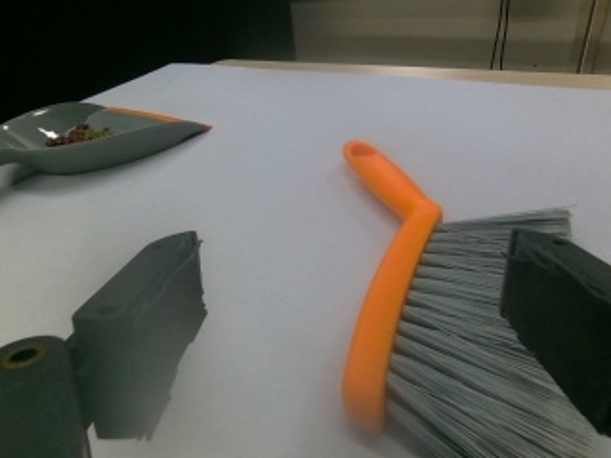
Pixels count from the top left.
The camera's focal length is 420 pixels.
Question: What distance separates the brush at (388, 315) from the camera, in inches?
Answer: Estimated at 6.3 in.

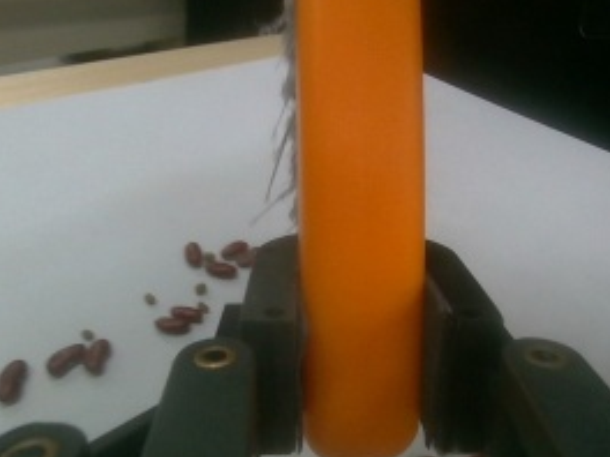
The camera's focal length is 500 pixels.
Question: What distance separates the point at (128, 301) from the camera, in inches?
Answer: Estimated at 9.0 in.

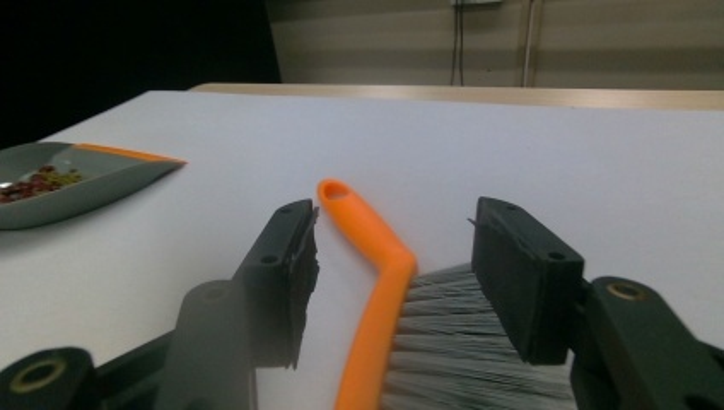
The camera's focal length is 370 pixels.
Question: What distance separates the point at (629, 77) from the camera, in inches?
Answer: Estimated at 46.7 in.

